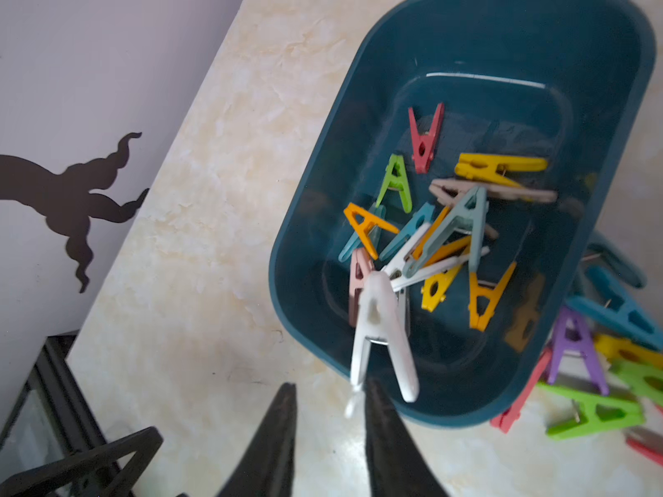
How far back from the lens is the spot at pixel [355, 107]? 0.217 m
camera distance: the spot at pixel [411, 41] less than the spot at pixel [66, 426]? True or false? true
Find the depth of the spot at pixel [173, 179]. 0.380 m
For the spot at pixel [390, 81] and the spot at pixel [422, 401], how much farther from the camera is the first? 0.076 m
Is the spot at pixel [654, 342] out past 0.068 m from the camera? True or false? true
